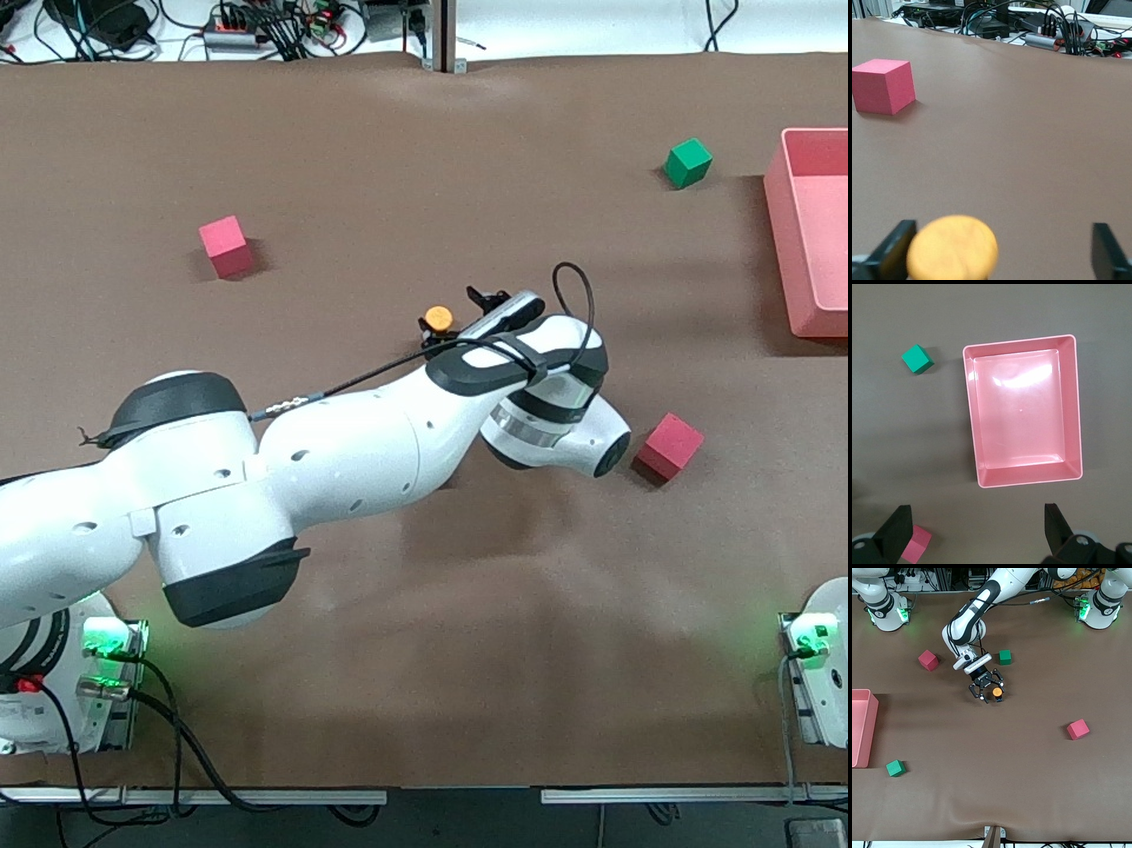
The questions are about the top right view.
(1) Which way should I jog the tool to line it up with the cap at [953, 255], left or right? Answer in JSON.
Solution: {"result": "left"}
